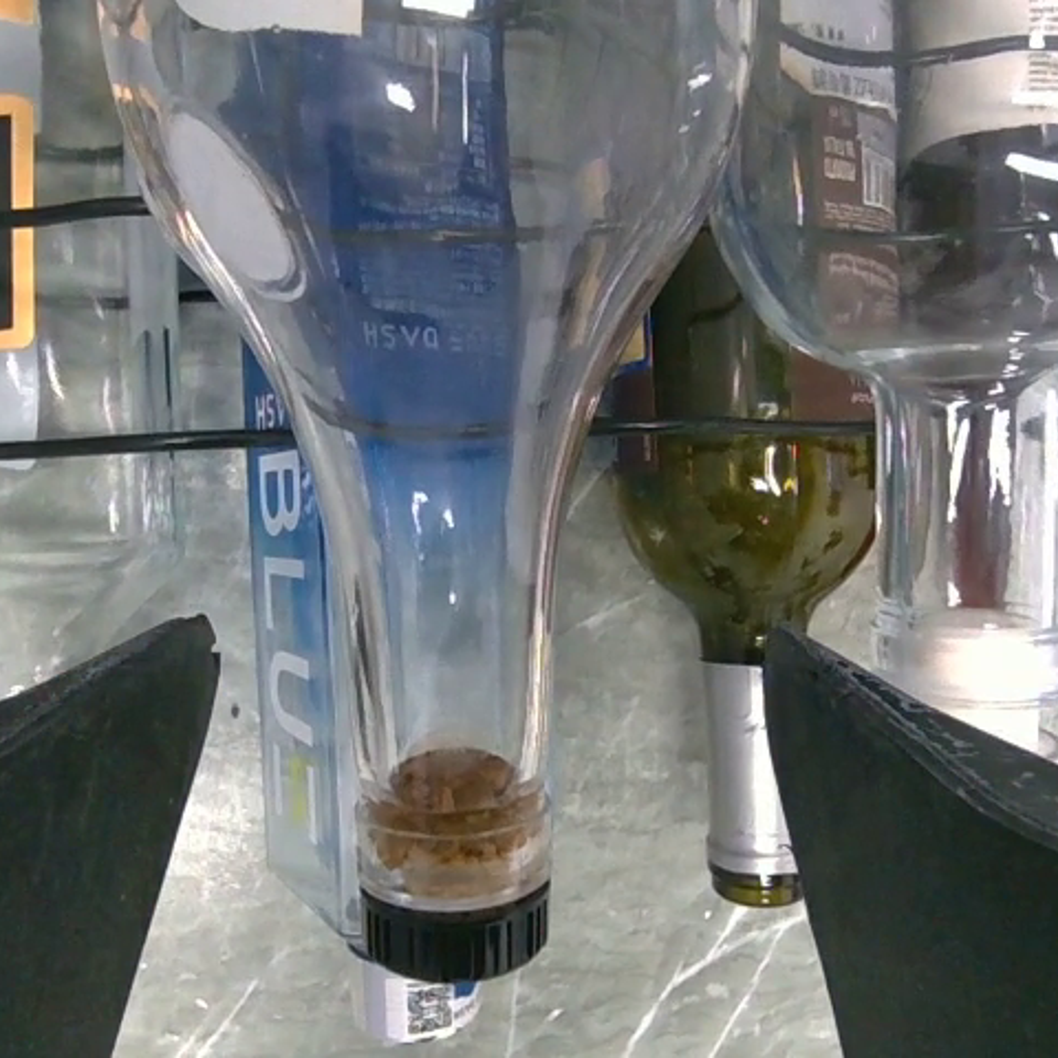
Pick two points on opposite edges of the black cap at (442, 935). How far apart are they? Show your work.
True size ≈ 2.7 cm
Endpoints: (363, 938), (548, 932)
Size in the image = √((548 − 363)² + (938 − 932)²) = 185 px
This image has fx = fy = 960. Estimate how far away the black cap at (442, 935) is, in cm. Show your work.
Depth = focal length × true size / size in the image = 960 × 2.7 / 185 = 14.0 cm
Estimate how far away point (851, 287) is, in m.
0.151
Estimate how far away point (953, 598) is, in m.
0.159
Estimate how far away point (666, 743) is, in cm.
32.3
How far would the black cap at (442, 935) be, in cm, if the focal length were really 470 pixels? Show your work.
Depth = focal length × true size / size in the image = 470 × 2.7 / 185 = 6.9 cm
